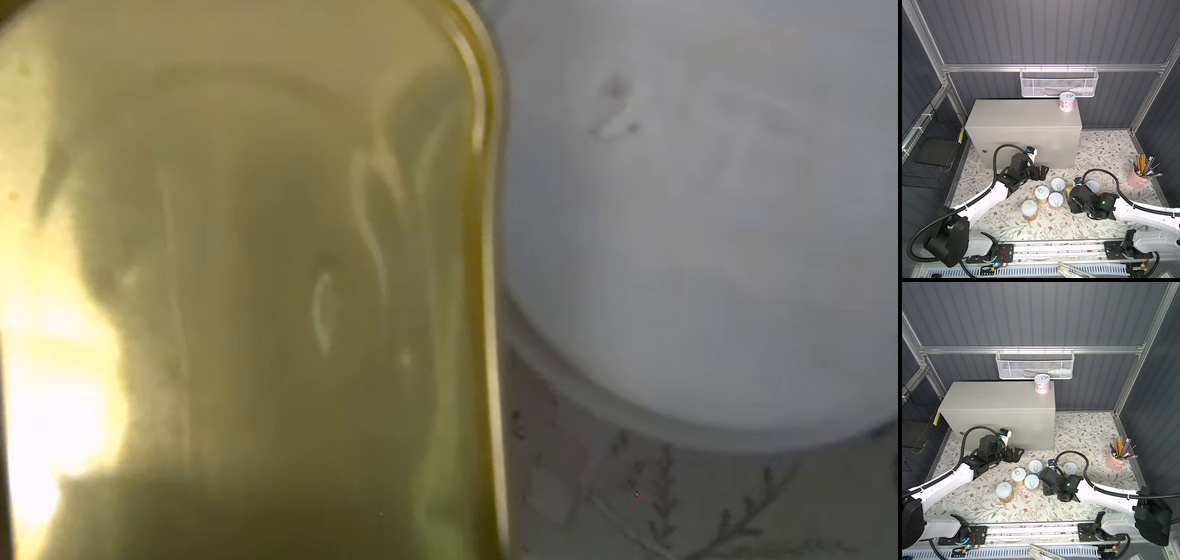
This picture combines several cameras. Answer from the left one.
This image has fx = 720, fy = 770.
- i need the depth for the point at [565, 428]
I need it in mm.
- Depth: 169 mm.
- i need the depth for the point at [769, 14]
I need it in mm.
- Depth: 94 mm.
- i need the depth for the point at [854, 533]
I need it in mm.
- Depth: 174 mm.
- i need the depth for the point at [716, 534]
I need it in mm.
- Depth: 172 mm.
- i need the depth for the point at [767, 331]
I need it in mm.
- Depth: 95 mm.
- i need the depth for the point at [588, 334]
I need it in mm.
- Depth: 94 mm.
